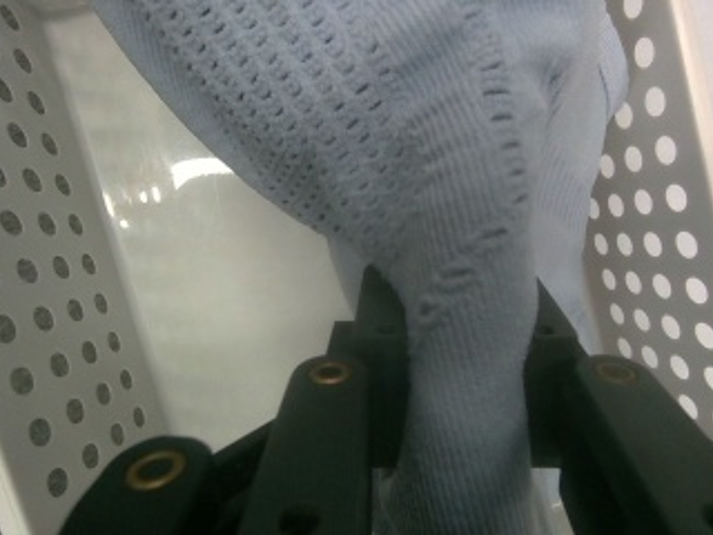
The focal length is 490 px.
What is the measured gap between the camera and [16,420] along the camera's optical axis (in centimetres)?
13.3

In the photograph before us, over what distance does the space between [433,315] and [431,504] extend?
0.032 metres

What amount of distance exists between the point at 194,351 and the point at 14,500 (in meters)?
0.085

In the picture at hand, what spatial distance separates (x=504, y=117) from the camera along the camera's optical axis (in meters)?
0.078

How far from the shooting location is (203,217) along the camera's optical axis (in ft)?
0.669

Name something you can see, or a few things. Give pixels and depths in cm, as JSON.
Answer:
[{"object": "knitted garment", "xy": [460, 224], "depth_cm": 7.9}]

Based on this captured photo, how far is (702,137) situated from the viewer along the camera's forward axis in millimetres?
125

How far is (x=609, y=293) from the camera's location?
0.190 metres

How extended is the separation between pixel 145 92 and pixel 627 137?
0.183 m

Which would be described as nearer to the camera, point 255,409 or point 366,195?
point 366,195

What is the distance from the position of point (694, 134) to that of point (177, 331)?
0.197m

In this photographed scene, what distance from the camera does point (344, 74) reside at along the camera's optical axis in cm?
8.4

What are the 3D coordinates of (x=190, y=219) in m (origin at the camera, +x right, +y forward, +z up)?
(-0.067, 0.204, 0.020)

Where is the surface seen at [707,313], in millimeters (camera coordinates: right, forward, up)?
(107, 139, -14)

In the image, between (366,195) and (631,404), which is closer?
(631,404)

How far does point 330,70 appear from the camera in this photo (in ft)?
0.276

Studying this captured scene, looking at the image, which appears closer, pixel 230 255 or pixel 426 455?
pixel 426 455

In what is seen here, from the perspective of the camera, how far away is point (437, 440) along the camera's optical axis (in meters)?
0.079
